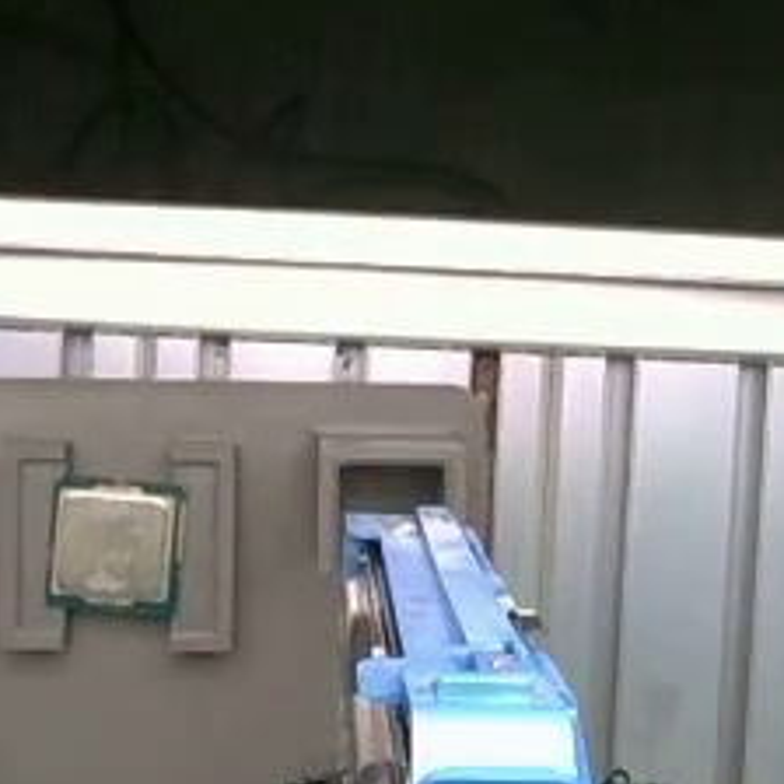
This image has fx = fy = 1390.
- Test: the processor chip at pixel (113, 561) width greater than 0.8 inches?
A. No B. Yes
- B
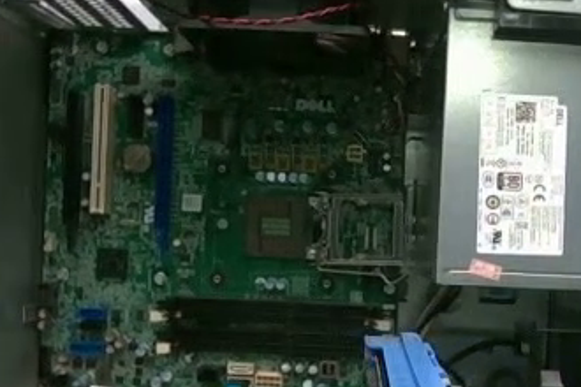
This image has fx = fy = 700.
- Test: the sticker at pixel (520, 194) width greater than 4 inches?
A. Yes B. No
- B
